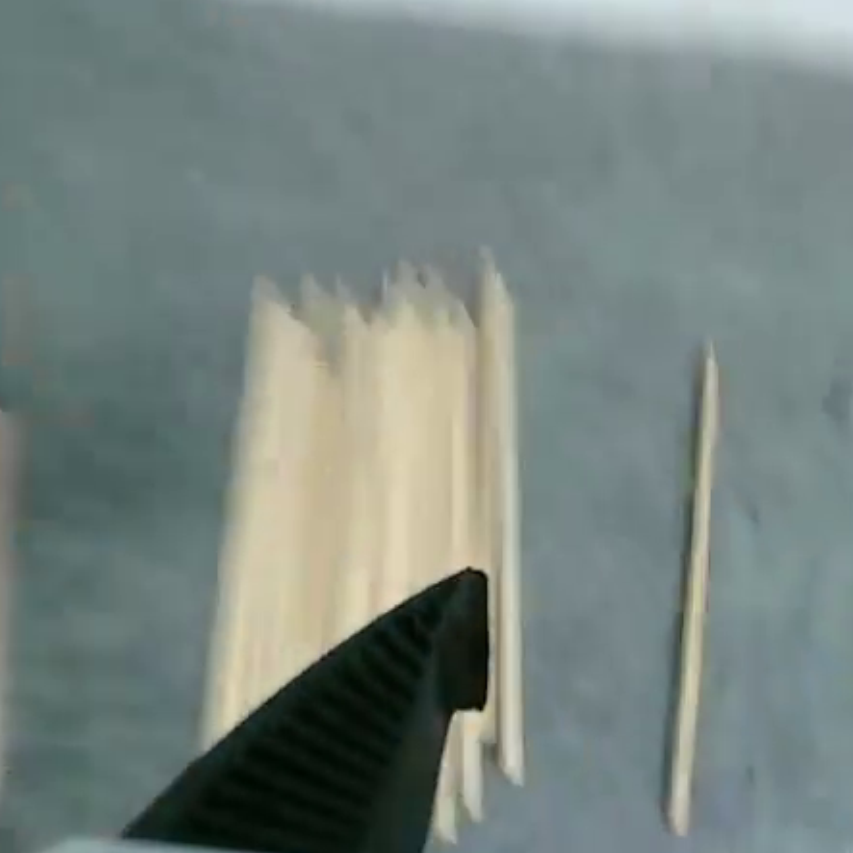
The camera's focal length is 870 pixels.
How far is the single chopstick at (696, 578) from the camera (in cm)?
33.9
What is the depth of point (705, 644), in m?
0.326
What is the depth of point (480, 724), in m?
0.298
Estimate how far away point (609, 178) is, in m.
0.393
